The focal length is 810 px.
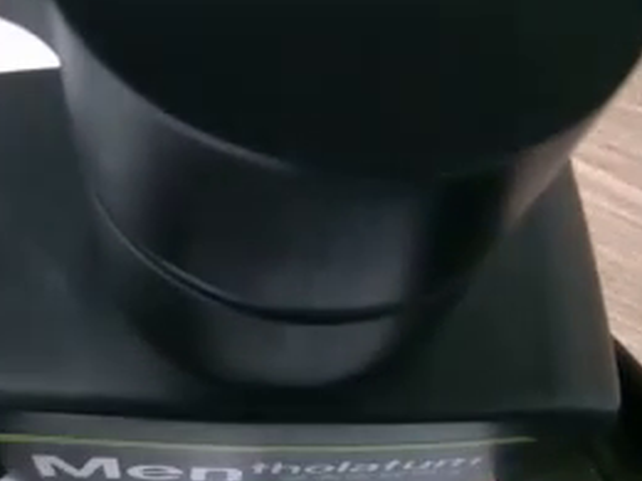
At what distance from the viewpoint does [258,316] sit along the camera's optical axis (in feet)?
0.199

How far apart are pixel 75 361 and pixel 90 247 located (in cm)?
1.1

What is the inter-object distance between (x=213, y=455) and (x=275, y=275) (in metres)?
0.035

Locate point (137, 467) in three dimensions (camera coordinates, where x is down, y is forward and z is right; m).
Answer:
(0.025, 0.086, -0.020)

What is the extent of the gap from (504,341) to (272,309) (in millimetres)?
30

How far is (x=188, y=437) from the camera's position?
0.077 m

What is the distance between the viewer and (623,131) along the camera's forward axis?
0.347 metres

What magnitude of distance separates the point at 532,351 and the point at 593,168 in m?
0.281

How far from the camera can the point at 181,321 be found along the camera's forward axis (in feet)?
0.214

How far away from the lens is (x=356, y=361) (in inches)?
2.78

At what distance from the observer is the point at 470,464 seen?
0.091 meters

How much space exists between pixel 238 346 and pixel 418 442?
26 millimetres

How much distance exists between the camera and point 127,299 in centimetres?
7.0

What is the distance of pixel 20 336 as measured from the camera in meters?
0.072

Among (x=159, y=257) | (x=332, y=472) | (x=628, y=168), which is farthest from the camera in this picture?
(x=628, y=168)

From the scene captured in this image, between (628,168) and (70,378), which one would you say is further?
(628,168)

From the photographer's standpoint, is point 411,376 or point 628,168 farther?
point 628,168

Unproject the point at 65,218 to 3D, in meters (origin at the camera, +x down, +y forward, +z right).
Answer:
(-0.002, 0.076, -0.025)

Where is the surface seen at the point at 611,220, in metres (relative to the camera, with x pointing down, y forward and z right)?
(-0.007, 0.343, 0.110)

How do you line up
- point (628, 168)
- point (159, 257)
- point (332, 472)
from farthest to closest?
point (628, 168) → point (332, 472) → point (159, 257)

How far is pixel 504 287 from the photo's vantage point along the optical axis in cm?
8.3

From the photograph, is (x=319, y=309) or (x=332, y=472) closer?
(x=319, y=309)
